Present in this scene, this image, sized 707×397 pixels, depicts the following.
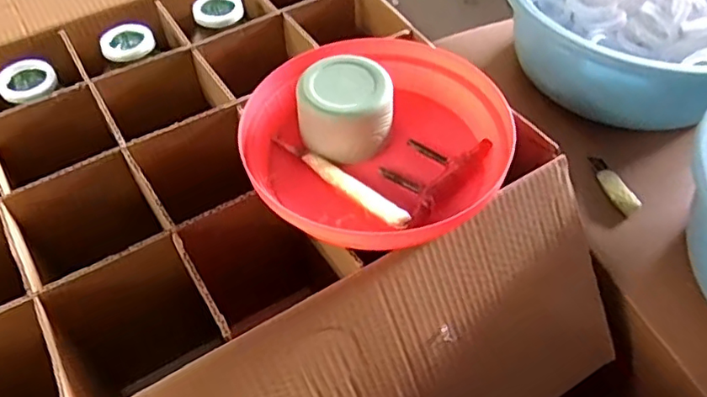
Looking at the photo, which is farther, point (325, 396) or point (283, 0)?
point (283, 0)

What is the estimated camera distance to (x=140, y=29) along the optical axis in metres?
0.667

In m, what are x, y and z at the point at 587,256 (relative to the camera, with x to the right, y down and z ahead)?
(0.234, 0.058, 0.567)

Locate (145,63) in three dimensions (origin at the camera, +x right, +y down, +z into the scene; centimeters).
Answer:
(-23.3, -15.1, 63.7)

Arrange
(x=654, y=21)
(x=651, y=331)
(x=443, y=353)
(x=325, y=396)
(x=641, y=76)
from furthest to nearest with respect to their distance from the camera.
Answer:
(x=654, y=21)
(x=641, y=76)
(x=651, y=331)
(x=443, y=353)
(x=325, y=396)

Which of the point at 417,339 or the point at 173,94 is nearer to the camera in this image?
the point at 417,339

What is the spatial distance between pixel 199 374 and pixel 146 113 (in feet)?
1.262

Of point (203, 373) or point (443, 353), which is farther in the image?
point (443, 353)

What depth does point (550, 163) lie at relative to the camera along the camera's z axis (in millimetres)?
526

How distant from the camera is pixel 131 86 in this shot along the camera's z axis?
25.24 inches

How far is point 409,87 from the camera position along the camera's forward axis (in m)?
0.584

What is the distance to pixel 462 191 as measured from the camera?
0.480 meters

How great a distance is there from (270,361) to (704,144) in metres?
0.451

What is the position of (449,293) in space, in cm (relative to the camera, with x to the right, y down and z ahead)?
(8.4, 8.3, 49.5)

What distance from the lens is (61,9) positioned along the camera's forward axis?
0.684 m

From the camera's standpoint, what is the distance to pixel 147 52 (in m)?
0.666

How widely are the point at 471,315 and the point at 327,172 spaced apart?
0.182 m

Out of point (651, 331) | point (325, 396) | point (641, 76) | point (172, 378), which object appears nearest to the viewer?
point (172, 378)

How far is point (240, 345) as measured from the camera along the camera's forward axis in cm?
42.7

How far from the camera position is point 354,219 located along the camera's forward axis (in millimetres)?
476

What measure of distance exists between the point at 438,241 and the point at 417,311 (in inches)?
2.44

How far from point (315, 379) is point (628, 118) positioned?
0.516m

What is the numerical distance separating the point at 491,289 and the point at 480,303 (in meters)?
0.017
